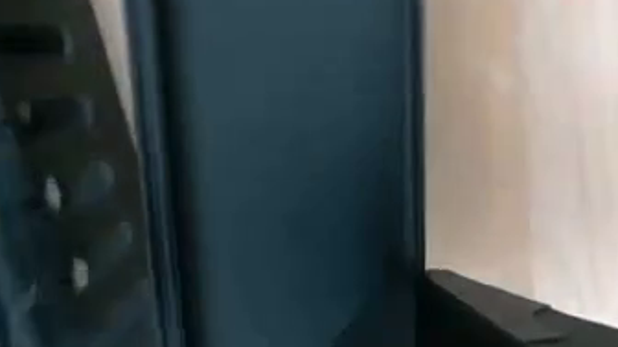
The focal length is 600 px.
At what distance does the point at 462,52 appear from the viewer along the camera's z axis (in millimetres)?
125

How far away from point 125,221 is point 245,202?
0.088 ft

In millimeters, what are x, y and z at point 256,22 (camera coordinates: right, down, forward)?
(-11, -32, 128)

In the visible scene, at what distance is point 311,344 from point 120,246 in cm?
4.8

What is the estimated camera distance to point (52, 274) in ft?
0.384

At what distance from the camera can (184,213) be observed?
13.9 cm

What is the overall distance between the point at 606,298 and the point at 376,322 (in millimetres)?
77

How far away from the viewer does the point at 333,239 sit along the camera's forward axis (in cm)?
13.2

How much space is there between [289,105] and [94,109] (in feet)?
0.138

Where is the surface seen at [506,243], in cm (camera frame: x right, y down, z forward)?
(4.5, 1.6, 13.2)

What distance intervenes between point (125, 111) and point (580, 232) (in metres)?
0.107

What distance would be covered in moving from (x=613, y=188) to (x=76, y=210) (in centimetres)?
11.3

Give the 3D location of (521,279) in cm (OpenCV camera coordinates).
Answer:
(4.9, 2.5, 13.3)

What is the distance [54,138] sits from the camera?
122 millimetres

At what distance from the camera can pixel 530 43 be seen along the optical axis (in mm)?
121

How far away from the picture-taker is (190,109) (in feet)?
0.442

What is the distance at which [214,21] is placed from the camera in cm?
13.0

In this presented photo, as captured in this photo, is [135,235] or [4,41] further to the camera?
[135,235]

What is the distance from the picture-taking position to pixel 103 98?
0.136 m

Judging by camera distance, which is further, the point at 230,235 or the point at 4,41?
the point at 230,235
